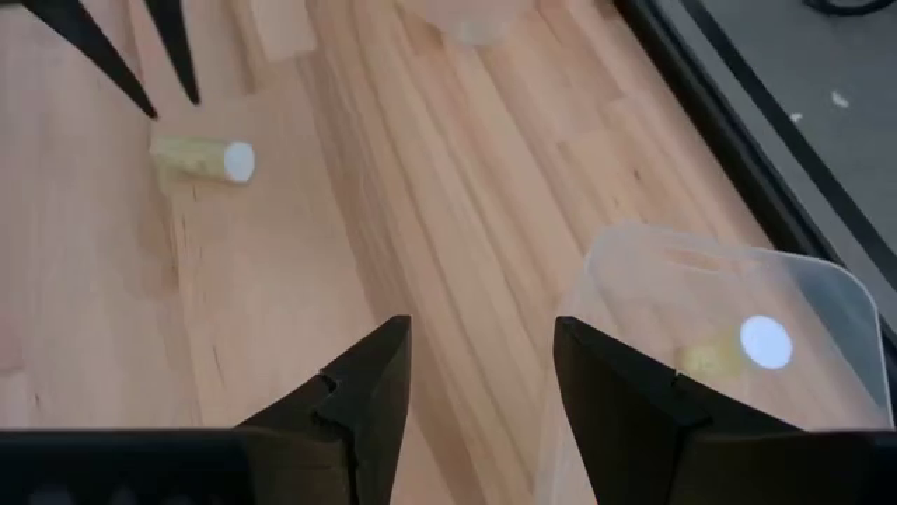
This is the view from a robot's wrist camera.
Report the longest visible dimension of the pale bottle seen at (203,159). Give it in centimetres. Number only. 7
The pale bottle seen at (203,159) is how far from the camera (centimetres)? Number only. 32
